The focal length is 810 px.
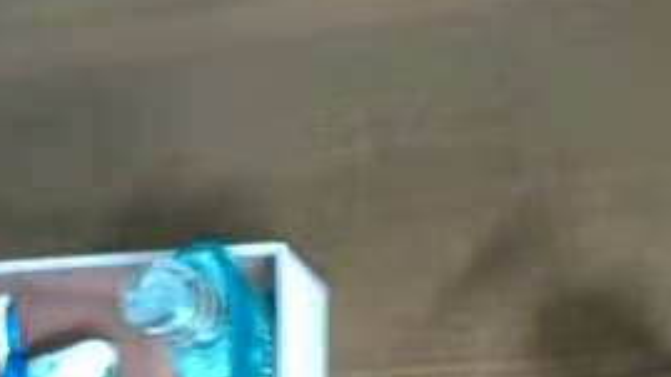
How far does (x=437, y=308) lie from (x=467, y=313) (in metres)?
0.019

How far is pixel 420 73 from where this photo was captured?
553mm

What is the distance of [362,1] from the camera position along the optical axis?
1.915ft

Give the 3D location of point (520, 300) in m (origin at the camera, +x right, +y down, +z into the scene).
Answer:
(0.113, 0.068, 0.480)

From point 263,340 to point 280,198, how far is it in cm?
16.2

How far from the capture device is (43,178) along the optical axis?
1.923 feet

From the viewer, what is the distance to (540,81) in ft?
1.742

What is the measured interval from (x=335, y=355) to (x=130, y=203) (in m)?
0.176

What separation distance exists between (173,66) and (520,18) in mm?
242

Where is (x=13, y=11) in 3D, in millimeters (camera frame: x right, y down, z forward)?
(-228, -126, 645)

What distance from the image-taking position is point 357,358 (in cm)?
49.0

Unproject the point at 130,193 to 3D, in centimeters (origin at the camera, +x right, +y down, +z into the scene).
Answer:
(-13.2, 0.5, 56.7)

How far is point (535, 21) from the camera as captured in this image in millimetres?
548

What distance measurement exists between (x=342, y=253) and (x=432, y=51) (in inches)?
6.00

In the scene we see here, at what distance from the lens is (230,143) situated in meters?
0.565

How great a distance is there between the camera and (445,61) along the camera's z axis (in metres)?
0.552

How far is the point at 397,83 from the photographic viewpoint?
1.816 ft

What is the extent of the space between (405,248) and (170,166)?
0.560 ft

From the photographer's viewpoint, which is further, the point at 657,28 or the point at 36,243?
the point at 36,243
